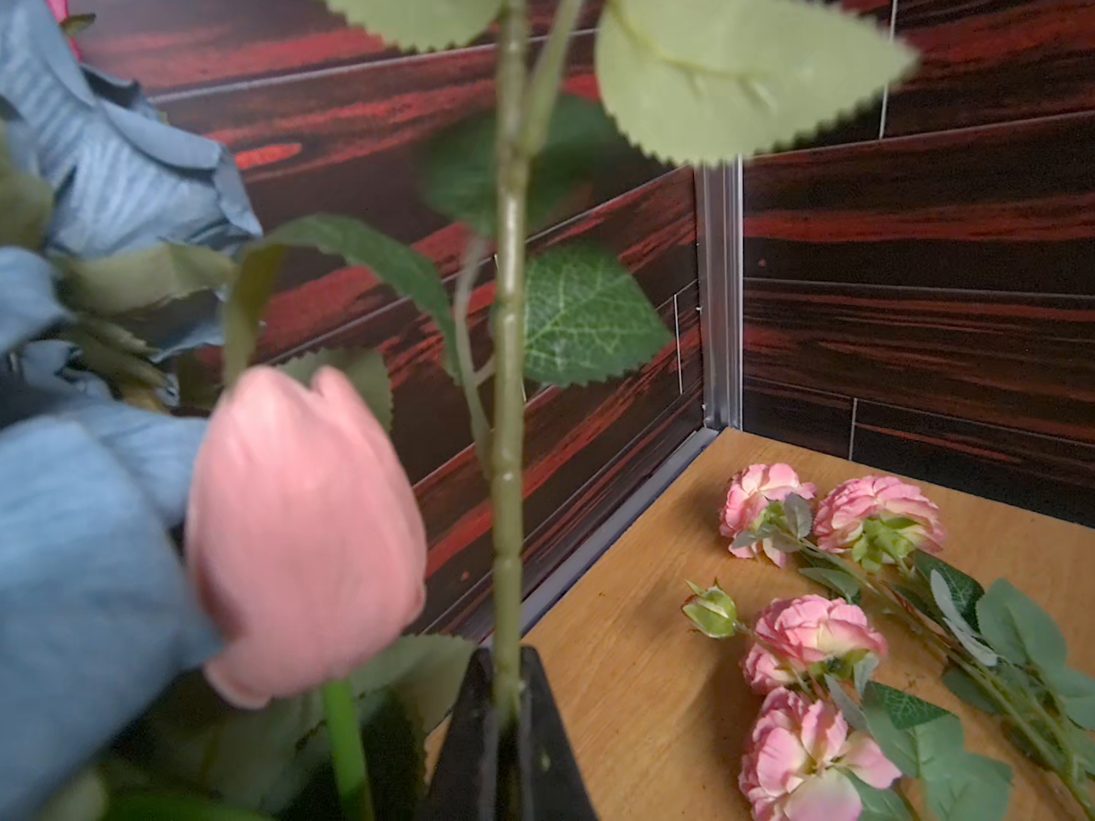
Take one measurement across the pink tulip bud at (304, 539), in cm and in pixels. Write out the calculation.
Physical size ≈ 4.0 cm
Edges: (279, 370), (326, 679)
Apparent size = √((326 - 279)² + (679 - 370)²) = 313 px
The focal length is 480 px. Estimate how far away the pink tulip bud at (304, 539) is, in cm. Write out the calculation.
Distance from the camera = focal length × physical size / apparent size = 480 × 4.0 / 313 = 6.1 cm
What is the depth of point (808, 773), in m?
0.22
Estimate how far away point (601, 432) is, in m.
0.45
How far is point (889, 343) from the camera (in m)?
0.43
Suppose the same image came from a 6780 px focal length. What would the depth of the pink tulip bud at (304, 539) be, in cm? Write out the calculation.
Distance from the camera = focal length × physical size / apparent size = 6780 × 4.0 / 313 = 86.6 cm
